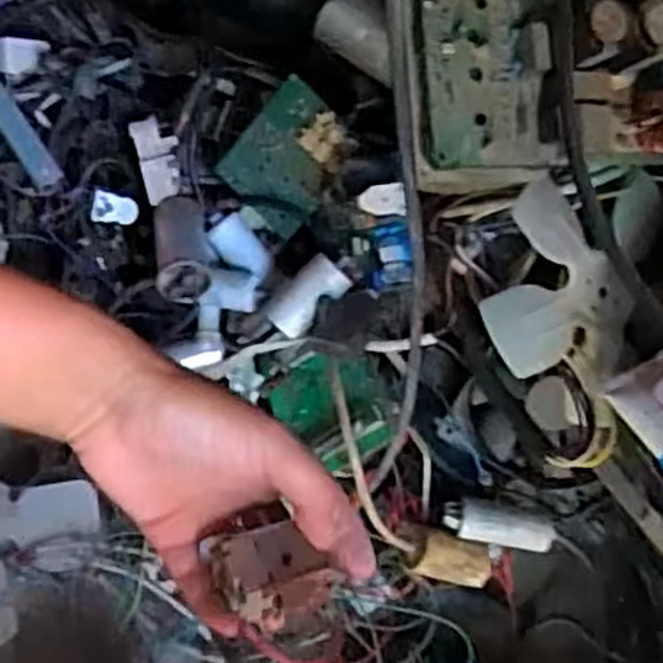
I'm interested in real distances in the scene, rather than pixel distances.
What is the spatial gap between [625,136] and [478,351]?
0.16m

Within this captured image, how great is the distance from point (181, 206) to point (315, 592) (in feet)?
1.06

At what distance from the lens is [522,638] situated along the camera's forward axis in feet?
2.14

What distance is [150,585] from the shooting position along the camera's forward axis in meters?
0.64

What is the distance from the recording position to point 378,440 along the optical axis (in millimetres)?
584

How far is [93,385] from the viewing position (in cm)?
35.0

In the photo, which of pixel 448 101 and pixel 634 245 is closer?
pixel 448 101

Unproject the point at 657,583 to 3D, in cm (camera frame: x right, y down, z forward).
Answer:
(21.5, 16.7, 60.7)

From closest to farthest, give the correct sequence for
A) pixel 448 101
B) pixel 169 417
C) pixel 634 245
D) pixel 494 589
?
pixel 169 417
pixel 448 101
pixel 634 245
pixel 494 589

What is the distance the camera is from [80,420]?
35.6 centimetres

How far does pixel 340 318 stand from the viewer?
0.59 metres

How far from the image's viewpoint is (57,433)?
0.36 m

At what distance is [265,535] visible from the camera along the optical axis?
396 mm

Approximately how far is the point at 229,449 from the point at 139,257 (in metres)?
0.33

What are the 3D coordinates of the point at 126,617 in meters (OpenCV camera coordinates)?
(-0.150, 0.208, 0.641)

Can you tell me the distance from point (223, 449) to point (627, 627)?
388 millimetres

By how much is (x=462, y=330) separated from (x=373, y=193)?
0.11m

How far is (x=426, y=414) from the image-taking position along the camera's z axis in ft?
2.08

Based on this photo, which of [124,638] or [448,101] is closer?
[448,101]

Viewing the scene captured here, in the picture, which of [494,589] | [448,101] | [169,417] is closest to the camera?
[169,417]

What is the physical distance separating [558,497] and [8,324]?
42.6cm

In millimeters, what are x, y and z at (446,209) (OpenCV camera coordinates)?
(74, -80, 584)
